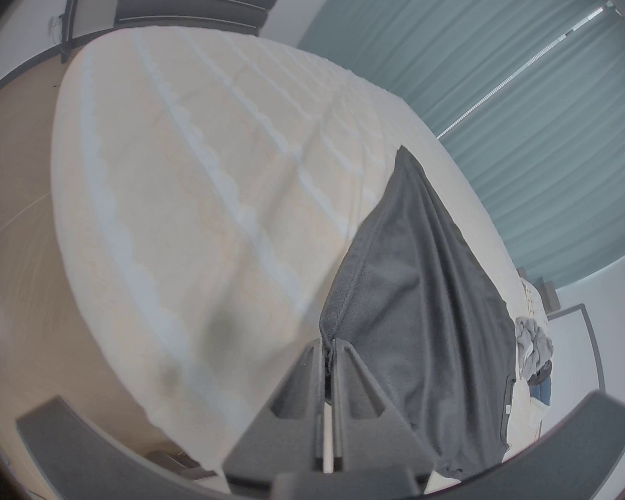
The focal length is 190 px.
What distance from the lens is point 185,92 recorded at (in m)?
0.13

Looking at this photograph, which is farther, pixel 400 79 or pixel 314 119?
pixel 400 79

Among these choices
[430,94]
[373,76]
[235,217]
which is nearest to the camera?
[235,217]

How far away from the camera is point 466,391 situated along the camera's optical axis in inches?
6.01

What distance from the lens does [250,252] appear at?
0.12 metres

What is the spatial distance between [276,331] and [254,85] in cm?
26.5

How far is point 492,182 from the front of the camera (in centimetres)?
102.2

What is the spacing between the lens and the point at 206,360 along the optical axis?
8.5cm

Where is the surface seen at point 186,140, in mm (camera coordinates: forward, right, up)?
(120, -97, 82)

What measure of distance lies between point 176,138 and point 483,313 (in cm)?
45.0

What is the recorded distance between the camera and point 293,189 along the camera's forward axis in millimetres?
153

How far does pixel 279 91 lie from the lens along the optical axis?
20.7 centimetres

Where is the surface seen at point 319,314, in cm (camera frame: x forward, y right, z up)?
(12.5, 0.4, -4.3)

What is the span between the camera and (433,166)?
0.45 meters

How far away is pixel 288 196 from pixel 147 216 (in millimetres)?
98

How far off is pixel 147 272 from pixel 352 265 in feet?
0.43

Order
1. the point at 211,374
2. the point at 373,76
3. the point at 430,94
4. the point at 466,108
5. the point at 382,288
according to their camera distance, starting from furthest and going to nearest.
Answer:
the point at 373,76 > the point at 430,94 > the point at 466,108 > the point at 382,288 > the point at 211,374

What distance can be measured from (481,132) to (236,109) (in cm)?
161.2

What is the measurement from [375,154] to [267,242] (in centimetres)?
22.5

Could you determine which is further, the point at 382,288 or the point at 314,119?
the point at 314,119

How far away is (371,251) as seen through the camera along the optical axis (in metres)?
0.16

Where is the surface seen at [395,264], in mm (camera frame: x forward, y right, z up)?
(170, 77, -14)

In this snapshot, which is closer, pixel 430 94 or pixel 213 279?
pixel 213 279
